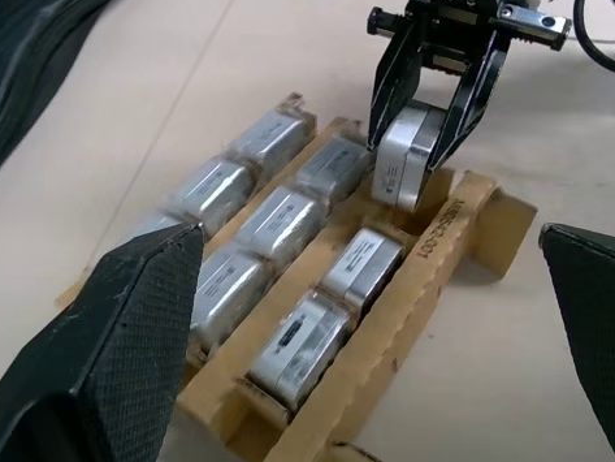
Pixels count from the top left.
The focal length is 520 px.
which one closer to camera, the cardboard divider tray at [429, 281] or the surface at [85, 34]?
The cardboard divider tray at [429, 281] is the nearer one.

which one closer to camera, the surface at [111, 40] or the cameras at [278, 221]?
The cameras at [278, 221] is the nearer one.

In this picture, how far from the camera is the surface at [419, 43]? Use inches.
About 9.5 in.

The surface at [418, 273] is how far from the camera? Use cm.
I'd estimate 22.9 cm.

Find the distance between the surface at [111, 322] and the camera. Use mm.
The surface at [111, 322] sits about 66 mm away.

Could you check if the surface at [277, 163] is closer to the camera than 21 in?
yes

